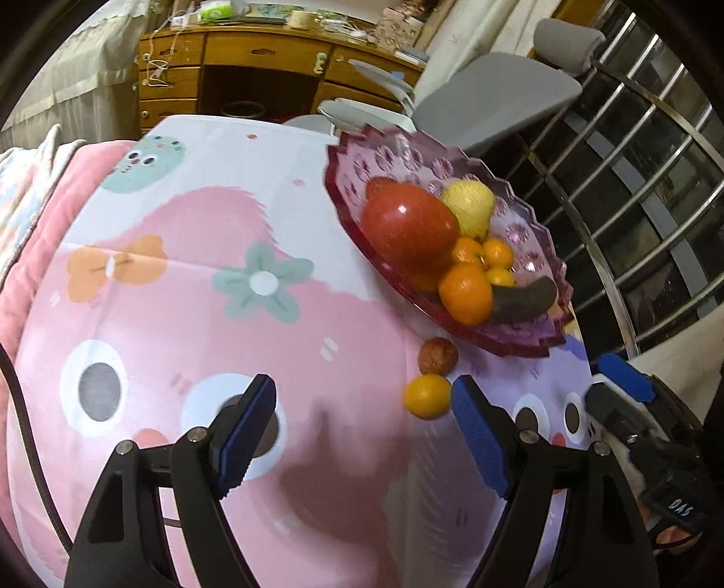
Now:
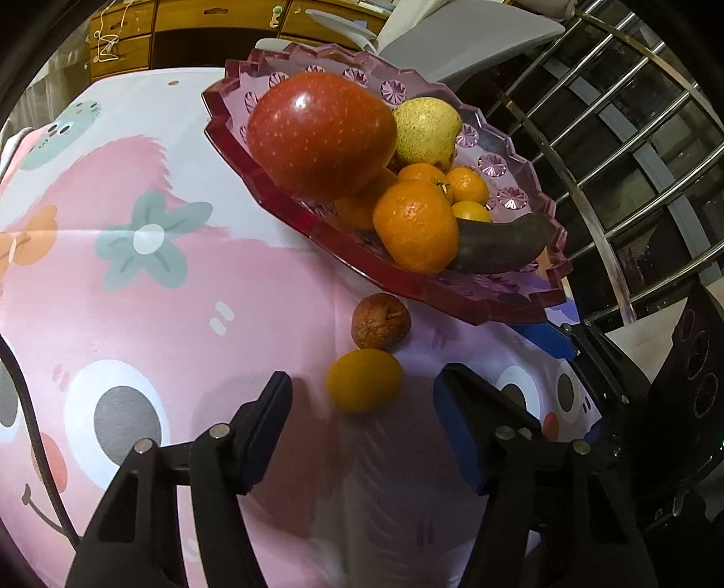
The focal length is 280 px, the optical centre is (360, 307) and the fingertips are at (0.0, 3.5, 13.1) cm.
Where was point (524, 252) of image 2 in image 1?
[536, 308]
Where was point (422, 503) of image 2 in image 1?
[461, 490]
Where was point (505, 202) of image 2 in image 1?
[526, 265]
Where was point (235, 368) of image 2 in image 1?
[338, 386]
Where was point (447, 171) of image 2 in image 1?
[483, 243]
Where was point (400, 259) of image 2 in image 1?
[455, 315]
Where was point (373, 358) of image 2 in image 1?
[435, 381]
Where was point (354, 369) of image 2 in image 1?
[421, 389]
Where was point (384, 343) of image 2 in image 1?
[442, 370]
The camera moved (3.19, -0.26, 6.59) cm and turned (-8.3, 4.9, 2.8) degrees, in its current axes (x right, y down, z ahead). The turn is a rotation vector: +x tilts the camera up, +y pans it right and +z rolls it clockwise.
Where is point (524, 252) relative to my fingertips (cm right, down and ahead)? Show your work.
In image 1: (536, 308)
Lens distortion: too large to triangulate
Depth by eye ~ 14.9 cm
Right of the camera ~ 10.1 cm
Down from the camera ~ -3.4 cm
From the fingertips = (right, down, depth) - fingertips = (10.1, -3.4, 14.9) - (0.0, 3.5, 13.1) = (10.1, -6.9, 1.8) cm
Would the fingertips close on that exact spot? no
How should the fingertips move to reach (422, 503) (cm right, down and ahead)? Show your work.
In image 1: (461, 490)
Lens distortion: too large to triangulate
Depth by eye ~ 13.0 cm
Right of the camera ~ 3.6 cm
Down from the camera ~ 11.4 cm
From the fingertips = (right, down, depth) - fingertips = (3.6, 11.4, 13.0) - (0.0, 3.5, 13.1) = (3.6, 7.9, -0.1) cm
Would the fingertips close on that exact spot? no
